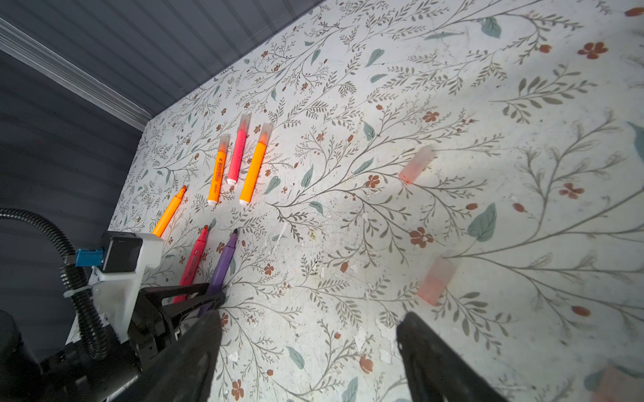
Operator: If this picture were rotated 90 degrees counterclockwise, which of the orange pen at pixel <258, 156> or the purple pen at pixel <229, 250> would be further left?
Robot: the orange pen
Operator: If the frame stays fixed, which way must the picture move to put the yellow pen at pixel <220, 162> in the centre, right or left?
Robot: right
Operator: With x increasing rightward, is the step dx from the image centre to the yellow pen at pixel <220, 162> positive?
Robot: no
